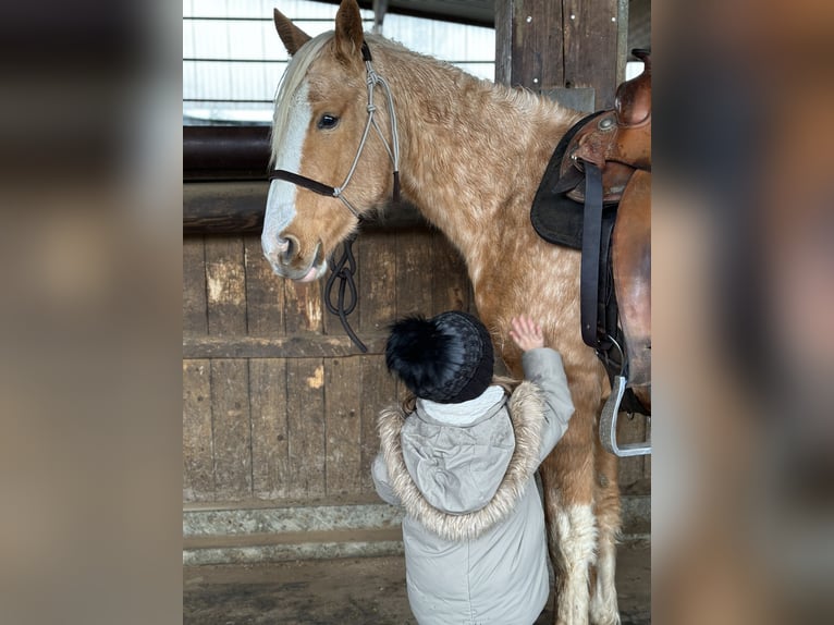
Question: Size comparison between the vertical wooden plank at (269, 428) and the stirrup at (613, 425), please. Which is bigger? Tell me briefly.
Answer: The vertical wooden plank comes out bigger.

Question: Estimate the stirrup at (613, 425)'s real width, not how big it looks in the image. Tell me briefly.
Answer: Approximately 0.12 m.

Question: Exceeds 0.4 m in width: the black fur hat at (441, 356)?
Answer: no

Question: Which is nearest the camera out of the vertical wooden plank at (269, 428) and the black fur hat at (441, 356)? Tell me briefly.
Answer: The black fur hat is closest.

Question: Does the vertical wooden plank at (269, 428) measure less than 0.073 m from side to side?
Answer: no

